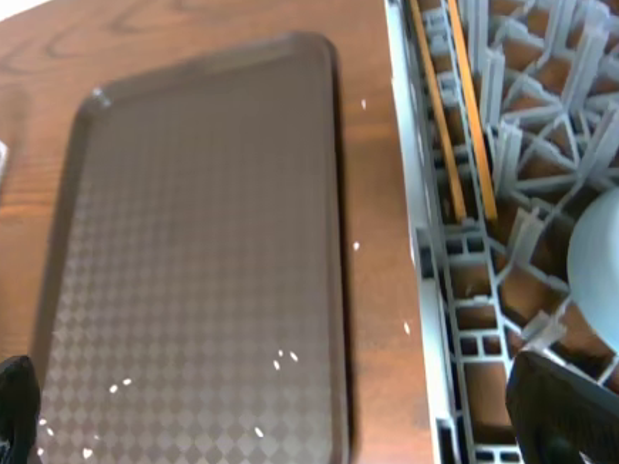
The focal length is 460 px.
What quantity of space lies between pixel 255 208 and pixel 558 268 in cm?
23.2

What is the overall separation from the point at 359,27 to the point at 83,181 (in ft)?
1.067

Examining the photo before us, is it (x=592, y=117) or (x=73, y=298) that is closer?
(x=592, y=117)

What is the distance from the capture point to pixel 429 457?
0.306 m

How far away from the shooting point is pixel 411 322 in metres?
0.337

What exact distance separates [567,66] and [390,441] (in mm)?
302

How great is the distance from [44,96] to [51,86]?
0.61 inches

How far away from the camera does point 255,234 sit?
15.53 inches

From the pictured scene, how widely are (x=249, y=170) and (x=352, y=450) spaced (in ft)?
0.797

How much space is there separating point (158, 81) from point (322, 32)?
18.4cm

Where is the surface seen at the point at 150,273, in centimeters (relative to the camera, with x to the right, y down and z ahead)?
(-14.6, 3.8, 41.4)

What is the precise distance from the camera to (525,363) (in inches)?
3.59

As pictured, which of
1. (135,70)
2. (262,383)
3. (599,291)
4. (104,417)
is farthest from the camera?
(135,70)

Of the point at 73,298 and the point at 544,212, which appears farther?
the point at 73,298

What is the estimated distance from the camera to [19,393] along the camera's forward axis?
0.084 m

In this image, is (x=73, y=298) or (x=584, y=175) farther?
(x=73, y=298)

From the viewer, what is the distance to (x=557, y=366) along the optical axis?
0.086m

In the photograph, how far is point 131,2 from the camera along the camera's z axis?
562mm

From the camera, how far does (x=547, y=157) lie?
331 millimetres

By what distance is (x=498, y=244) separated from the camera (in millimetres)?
321

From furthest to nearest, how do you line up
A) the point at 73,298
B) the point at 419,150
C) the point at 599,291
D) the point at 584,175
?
the point at 73,298 > the point at 584,175 > the point at 419,150 > the point at 599,291

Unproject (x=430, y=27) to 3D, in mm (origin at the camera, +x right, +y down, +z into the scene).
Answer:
(100, -170, 389)

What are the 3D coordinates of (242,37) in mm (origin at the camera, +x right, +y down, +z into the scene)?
(-71, -206, 480)
